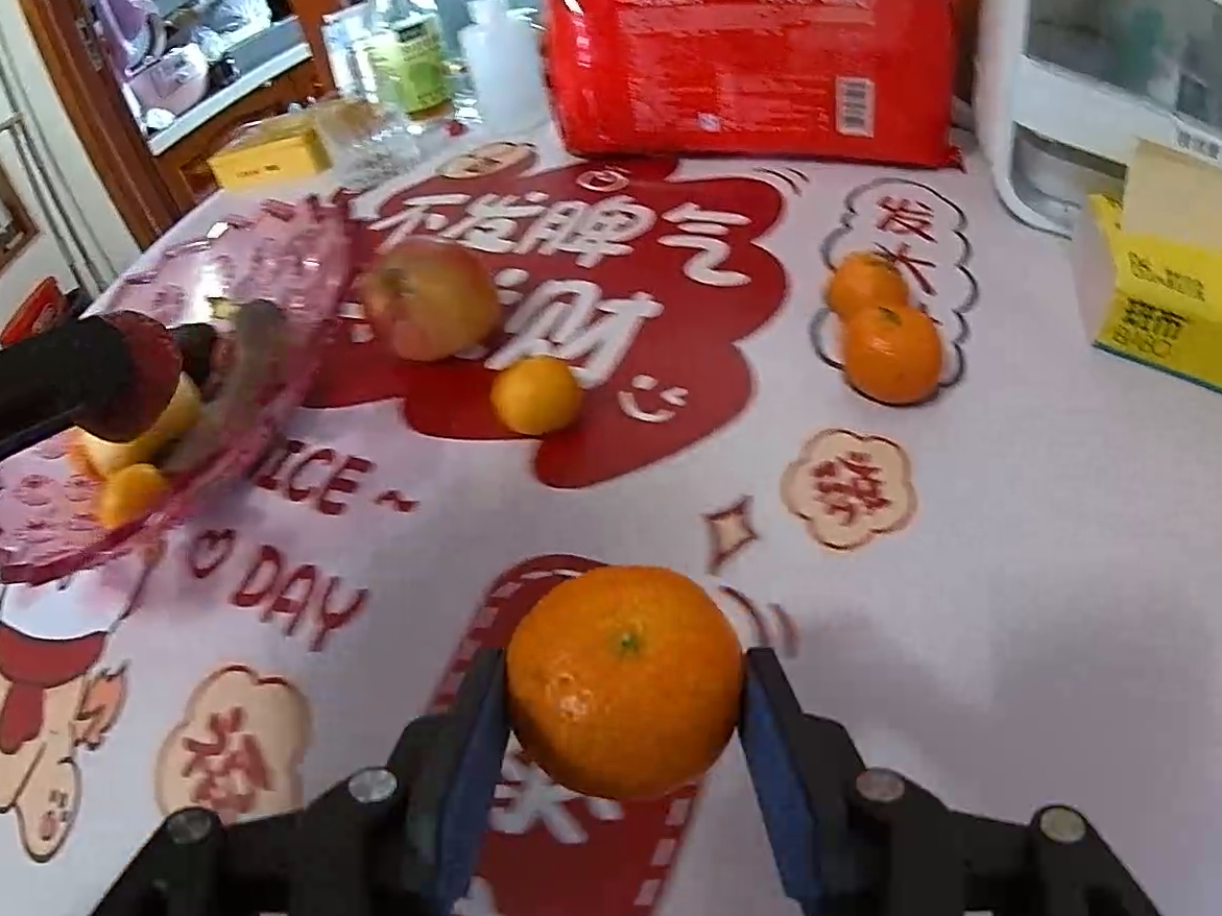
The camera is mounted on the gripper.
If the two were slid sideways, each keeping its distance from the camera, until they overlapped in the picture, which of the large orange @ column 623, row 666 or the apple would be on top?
the large orange
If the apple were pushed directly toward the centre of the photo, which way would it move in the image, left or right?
right
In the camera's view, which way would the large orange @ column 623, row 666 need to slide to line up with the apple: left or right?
left
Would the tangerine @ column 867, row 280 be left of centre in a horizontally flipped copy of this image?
yes
